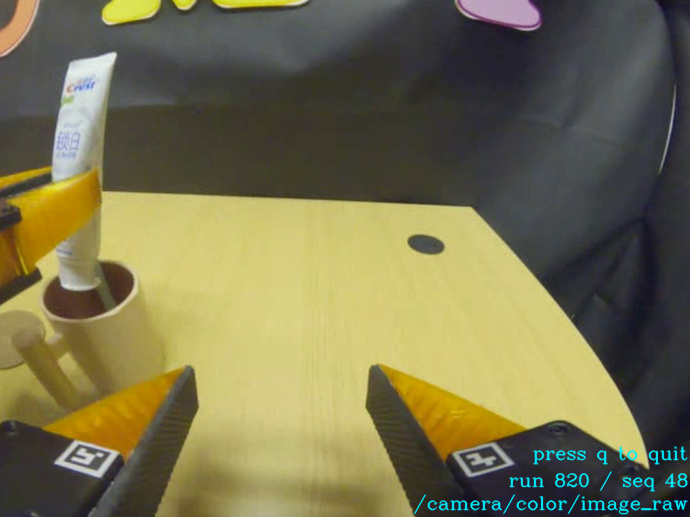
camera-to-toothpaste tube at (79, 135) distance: 6 inches.
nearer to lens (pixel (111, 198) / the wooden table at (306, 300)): The wooden table at (306, 300).
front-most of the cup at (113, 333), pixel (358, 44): The cup at (113, 333).
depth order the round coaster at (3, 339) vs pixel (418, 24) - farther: Pixel (418, 24).
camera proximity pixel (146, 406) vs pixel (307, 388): Pixel (146, 406).
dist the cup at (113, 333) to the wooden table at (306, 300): 8 inches.
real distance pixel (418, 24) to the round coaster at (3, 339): 27 inches.
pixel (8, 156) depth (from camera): 17 inches.
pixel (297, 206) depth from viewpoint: 22 inches.
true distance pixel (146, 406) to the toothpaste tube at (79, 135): 6 inches.
